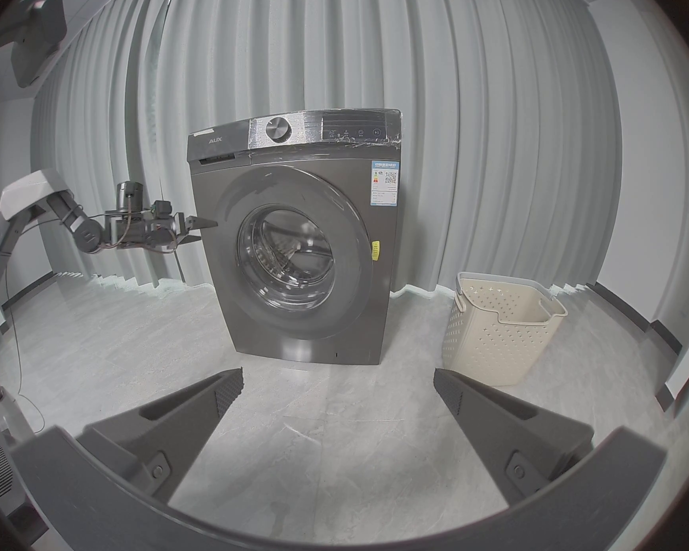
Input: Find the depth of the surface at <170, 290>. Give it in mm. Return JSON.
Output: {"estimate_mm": 1233}
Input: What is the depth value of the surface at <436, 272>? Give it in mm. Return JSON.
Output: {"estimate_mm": 1216}
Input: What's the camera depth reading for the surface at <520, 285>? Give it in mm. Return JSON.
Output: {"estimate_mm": 687}
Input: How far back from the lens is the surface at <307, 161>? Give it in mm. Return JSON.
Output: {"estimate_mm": 454}
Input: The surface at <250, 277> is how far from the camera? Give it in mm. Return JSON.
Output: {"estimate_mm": 606}
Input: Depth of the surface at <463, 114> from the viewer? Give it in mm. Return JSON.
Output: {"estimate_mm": 807}
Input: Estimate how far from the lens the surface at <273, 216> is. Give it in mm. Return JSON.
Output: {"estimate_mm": 581}
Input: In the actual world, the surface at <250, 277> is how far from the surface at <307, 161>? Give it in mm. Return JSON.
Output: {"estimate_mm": 384}
